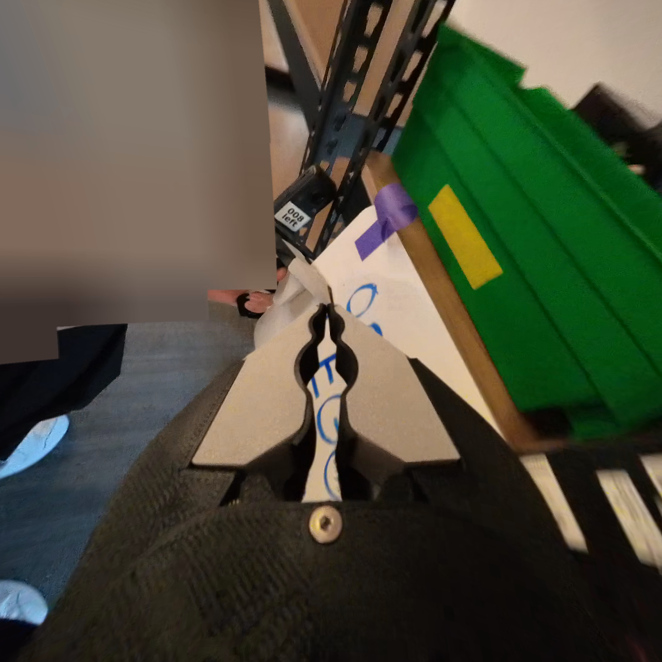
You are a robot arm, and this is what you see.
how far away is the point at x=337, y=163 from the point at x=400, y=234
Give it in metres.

0.22 metres

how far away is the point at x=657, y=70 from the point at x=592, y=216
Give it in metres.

0.70 metres

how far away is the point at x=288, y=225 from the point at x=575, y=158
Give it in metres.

0.29 metres

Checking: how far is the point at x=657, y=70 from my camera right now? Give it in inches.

19 inches

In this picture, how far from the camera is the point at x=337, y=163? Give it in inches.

15 inches

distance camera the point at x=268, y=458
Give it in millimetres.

65 millimetres

